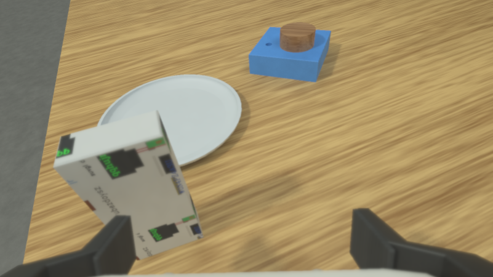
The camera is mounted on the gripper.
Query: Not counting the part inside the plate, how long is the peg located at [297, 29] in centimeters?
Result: 1.8 cm
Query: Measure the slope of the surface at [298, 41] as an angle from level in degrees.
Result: 90°
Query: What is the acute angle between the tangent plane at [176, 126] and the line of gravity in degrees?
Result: 90°
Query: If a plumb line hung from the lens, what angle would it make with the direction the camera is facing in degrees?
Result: 46°
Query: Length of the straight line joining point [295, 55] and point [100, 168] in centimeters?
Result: 24.6 cm
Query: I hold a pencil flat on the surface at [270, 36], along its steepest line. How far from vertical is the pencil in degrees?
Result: 90°
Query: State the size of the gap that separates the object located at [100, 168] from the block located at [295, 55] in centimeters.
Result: 19.2 cm
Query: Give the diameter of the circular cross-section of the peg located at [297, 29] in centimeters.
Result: 4.0 cm
